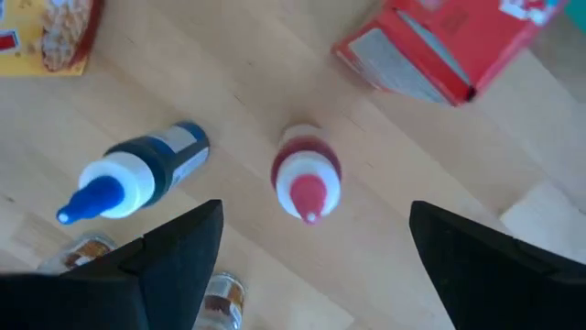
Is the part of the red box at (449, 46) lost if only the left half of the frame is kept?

yes

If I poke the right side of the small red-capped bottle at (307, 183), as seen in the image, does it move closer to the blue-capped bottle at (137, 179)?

yes

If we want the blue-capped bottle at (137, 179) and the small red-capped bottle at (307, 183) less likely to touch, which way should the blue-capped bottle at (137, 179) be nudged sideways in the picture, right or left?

left

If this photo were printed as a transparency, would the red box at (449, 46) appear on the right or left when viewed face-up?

right

